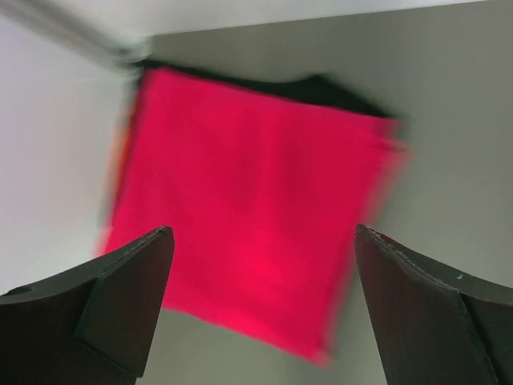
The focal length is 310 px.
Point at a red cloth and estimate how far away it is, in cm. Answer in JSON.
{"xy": [262, 182], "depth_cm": 27.6}
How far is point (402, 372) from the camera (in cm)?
9.7
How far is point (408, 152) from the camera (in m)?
0.28
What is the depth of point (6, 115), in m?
0.28
